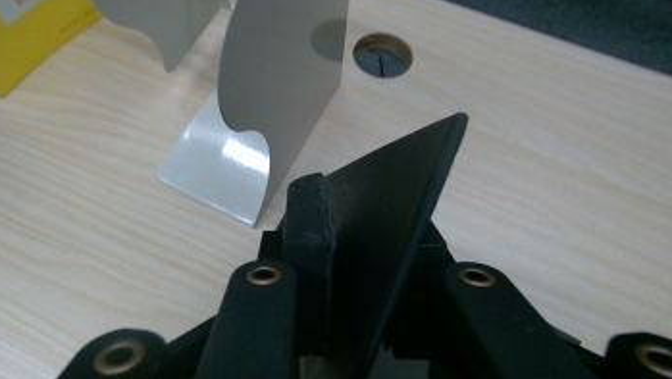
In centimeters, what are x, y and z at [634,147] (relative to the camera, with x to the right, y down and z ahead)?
(22.4, -3.2, 32.8)

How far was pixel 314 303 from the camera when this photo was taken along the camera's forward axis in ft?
0.273

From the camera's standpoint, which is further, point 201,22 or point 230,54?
point 201,22

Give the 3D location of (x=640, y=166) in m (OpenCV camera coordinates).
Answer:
(0.224, -0.017, 0.321)

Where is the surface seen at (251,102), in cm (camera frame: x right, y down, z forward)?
(-3.7, -3.7, 17.8)

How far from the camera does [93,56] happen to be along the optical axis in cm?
32.5

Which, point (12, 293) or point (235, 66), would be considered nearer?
point (235, 66)

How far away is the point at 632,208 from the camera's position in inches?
12.04

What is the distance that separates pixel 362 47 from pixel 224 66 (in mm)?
239

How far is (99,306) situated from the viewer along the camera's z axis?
24.8cm

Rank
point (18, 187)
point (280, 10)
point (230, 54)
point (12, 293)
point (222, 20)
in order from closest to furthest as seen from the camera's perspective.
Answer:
point (230, 54)
point (280, 10)
point (12, 293)
point (18, 187)
point (222, 20)

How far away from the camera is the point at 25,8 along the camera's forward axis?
0.938 feet

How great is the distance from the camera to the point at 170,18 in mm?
276

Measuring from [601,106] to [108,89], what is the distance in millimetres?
388

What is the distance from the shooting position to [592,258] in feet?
0.943

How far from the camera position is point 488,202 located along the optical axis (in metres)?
0.298

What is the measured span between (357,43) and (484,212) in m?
0.173

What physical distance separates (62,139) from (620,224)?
0.401 metres

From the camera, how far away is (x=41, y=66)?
31.7 centimetres

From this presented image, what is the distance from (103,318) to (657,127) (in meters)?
0.420

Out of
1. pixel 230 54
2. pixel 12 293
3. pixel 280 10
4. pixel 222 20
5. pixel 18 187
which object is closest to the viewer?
pixel 230 54

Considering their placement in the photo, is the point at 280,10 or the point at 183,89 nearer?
the point at 280,10

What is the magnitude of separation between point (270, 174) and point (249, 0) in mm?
126
